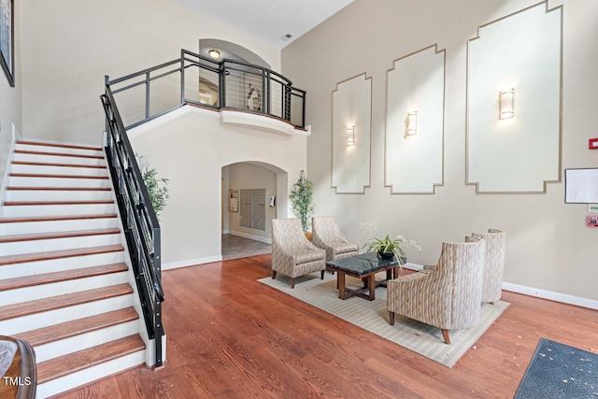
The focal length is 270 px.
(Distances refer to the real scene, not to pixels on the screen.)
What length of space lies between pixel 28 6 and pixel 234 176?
5811 millimetres

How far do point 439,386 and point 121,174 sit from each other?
380 centimetres

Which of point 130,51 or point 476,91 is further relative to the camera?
point 130,51

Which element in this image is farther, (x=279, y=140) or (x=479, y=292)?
(x=279, y=140)

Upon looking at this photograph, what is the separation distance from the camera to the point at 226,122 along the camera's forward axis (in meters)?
5.57

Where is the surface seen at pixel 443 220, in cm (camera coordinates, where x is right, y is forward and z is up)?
(245, 467, -37)

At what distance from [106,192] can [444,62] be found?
552cm

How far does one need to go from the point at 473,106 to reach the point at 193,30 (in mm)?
6343

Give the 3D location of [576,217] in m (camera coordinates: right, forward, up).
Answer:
(3.50, 3.47, -0.22)

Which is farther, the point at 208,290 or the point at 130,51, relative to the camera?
the point at 130,51

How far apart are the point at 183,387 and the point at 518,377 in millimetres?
2534

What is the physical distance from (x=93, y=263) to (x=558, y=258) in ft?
17.9

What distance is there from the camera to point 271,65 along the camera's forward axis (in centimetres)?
802

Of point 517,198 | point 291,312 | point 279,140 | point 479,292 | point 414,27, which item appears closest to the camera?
point 479,292

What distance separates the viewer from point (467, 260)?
2410 millimetres

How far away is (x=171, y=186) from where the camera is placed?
197 inches

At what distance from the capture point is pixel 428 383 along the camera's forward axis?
2.05 metres

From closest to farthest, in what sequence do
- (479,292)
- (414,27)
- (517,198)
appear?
(479,292) → (517,198) → (414,27)

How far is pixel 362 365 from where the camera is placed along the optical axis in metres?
2.26

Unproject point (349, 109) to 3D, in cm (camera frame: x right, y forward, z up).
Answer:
(114, 616, 201)

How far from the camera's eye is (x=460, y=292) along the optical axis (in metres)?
2.46

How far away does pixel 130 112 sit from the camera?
5969 mm

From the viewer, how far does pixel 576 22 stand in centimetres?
347
